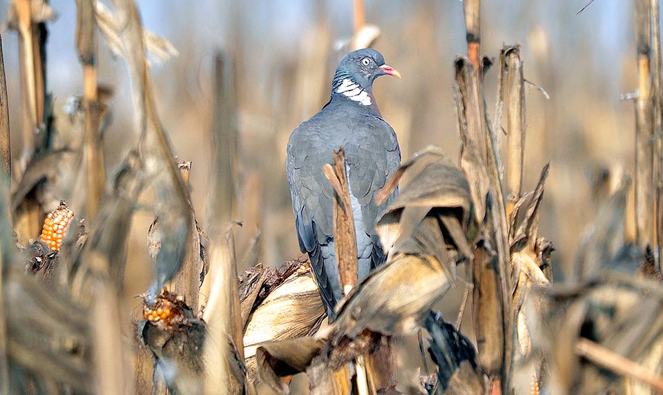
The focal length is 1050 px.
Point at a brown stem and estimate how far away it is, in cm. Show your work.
Position in the image: (515, 128)
Opposite edges: (508, 216), (516, 46)
Span in pixels = sqrt((516 - 508)**2 + (216 - 46)**2) = 170 px
Actual span ~ 19.5 cm
Distance = focal length * actual span / span in pixels = 1050 * 19.5 / 170 = 120.4 cm
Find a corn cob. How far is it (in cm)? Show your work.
Position in the image: (56, 226)
Opposite edges: (48, 246), (65, 203)
Span in pixels = sqrt((65 - 48)**2 + (246 - 203)**2) = 46 px
Actual span ~ 5.7 cm
Distance = focal length * actual span / span in pixels = 1050 * 5.7 / 46 = 130.1 cm
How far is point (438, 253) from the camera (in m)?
0.982
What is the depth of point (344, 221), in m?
1.095
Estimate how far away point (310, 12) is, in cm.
189.0
